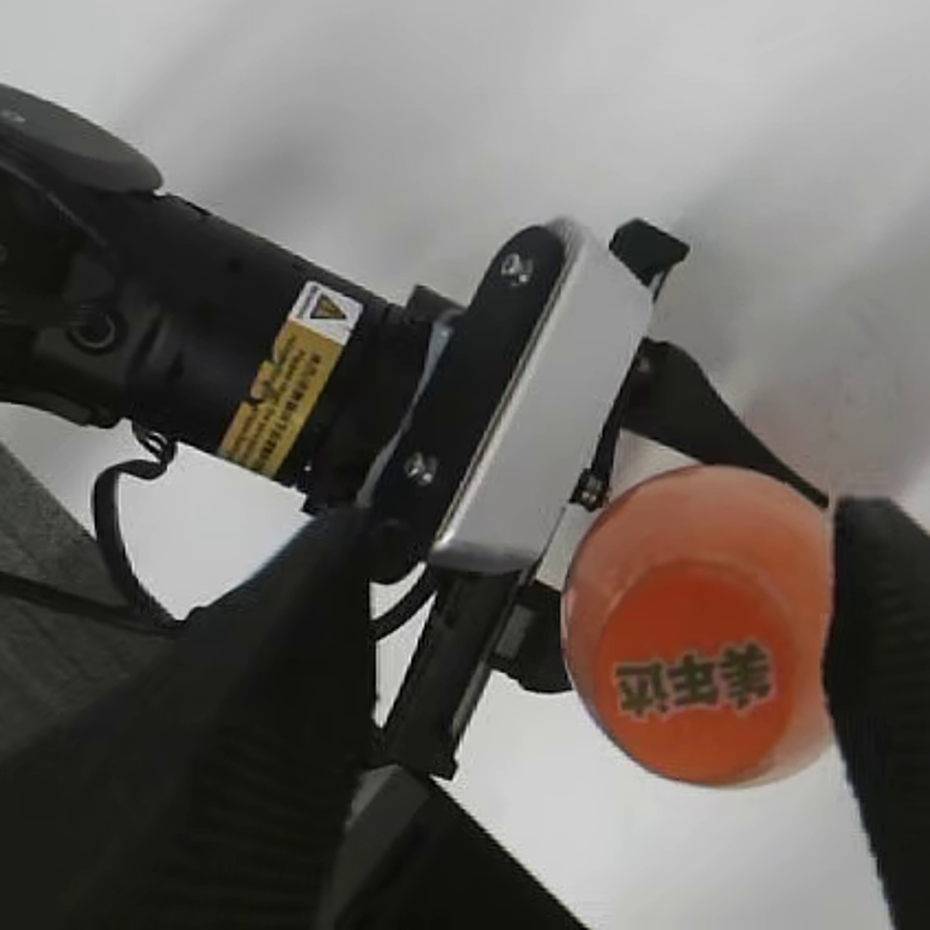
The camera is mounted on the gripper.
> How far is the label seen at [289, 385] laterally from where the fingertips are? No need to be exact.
3 inches to the left
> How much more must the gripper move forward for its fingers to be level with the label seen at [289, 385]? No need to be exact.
5 inches
